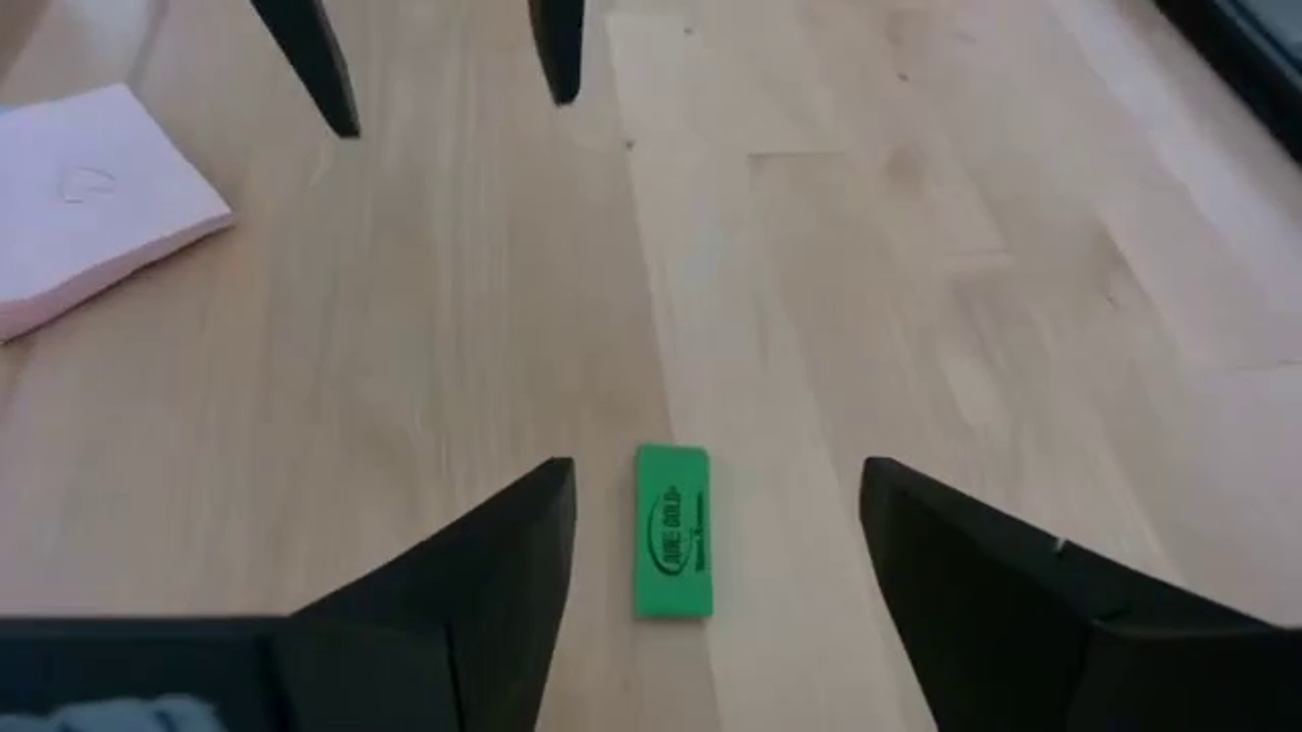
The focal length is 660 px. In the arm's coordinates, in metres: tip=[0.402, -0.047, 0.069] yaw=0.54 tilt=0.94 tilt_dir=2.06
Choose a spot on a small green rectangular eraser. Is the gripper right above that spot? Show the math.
Small green rectangular eraser: pixel (676, 580)
Spot straight below the gripper: (677, 591)
Gap right in the picture ≈ 0.000 m
Gap up in the picture ≈ 0.004 m
Picture right, in the arm's axes = (cos(yaw), sin(yaw)) = (cos(0.54), sin(0.54)) = (0.858, 0.514)
Picture up, in the arm's axes = (-sin(yaw), cos(yaw)) = (-0.514, 0.858)
Move = gap right · picture right + gap up · picture up = 0.000 · (0.858, 0.514) + 0.004 · (-0.514, 0.858) = (-0.002, 0.003) m
New position = tip + move = (0.402, -0.047) + (-0.002, 0.003) = (0.400, -0.044) m
Length of the move = √((-0.002)² + 0.003²) = 0.004 m
Lined up (within 0.02 m)? 0.004 < 0.02, so yes
